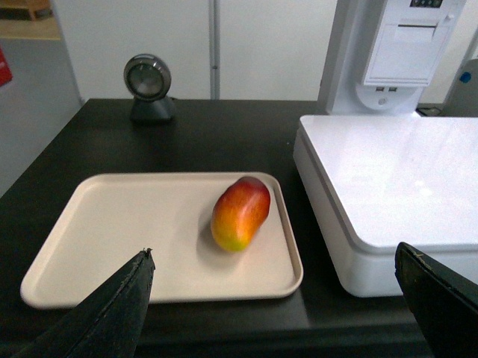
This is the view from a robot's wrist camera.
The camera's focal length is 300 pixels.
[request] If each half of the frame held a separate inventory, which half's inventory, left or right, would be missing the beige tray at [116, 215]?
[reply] right
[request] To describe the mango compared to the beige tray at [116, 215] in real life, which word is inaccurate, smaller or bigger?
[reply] bigger
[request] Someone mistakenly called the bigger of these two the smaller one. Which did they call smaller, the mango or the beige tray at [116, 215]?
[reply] the beige tray
